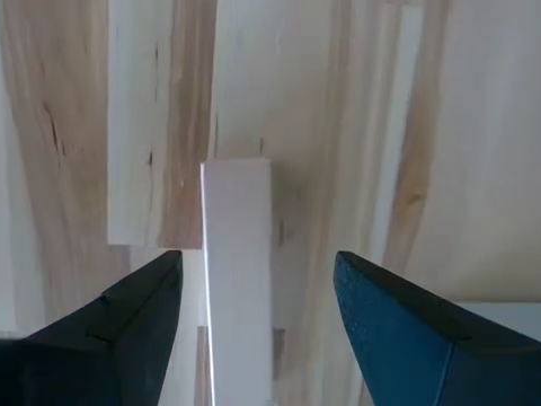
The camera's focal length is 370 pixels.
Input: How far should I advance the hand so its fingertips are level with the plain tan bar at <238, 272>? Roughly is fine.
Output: About 0.06 m, forward only.
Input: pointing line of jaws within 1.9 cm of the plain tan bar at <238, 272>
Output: No.
